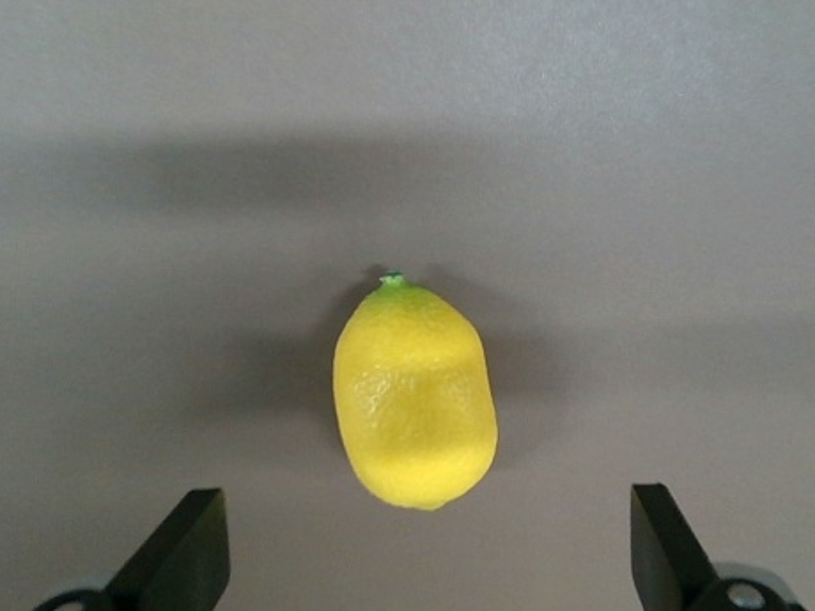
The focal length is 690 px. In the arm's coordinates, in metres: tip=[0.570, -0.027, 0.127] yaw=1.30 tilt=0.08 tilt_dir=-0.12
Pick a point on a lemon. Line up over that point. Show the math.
Lemon: pixel (413, 406)
Going straight down, the gripper lands at: (439, 364)
Error right in the picture: about -0.009 m
Error up in the picture: about -0.013 m
Picture right, in the arm's axes = (cos(yaw), sin(yaw)) = (cos(1.30), sin(1.30)) = (0.267, 0.964)
Picture up, in the arm's axes = (-sin(yaw), cos(yaw)) = (-0.964, 0.267)
Move = error right * picture right + error up * picture up = -0.009 * (0.267, 0.964) + (-0.013) * (-0.964, 0.267) = (0.010, -0.012) m
Target = tip + move = (0.570, -0.027) + (0.010, -0.012) = (0.580, -0.039) m
Length of the move = sqrt(0.010^2 + (-0.012)^2) = 0.016 m
Already lined up (within 0.02 m)? 0.016 < 0.02, so yes
